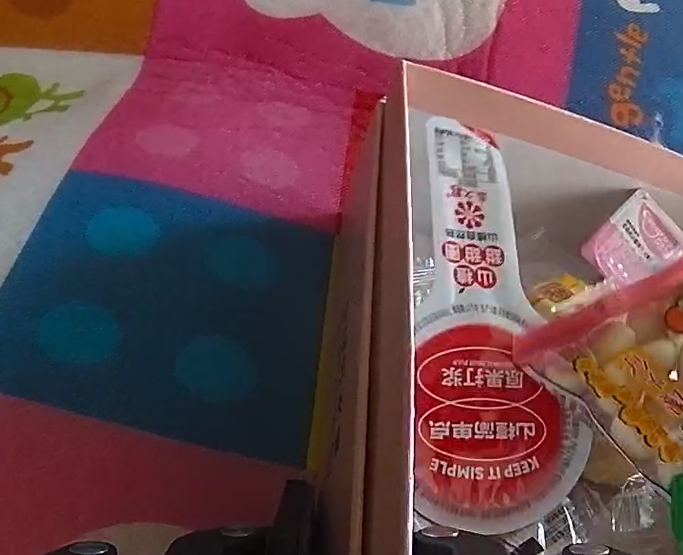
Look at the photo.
- If I'm looking through this camera, how far away is the play mat located at column 57, row 301? Use millimetres. Just the number.
= 189
- Ranking point column 195, row 150 and the red-lidded jelly cup located at column 489, row 433 by distance from the camera, which comes out farther?
= point column 195, row 150
- how far away is the red-lidded jelly cup located at column 489, row 433 from the play mat located at column 57, row 301
Use millimetres. Just the number.
= 127
- Taking 100 mm as the threshold, is point column 568, row 139 beyond it from the camera? (yes/no)
= Yes.
- Point column 488, row 493 or point column 158, row 99, which one's closer?
= point column 488, row 493
- Let me know whether point column 35, row 206 is farther from the camera than 400 mm. (yes/no)
= No.
- What's the range from the camera to point column 494, row 471? Use millimetres. Just the number.
= 155
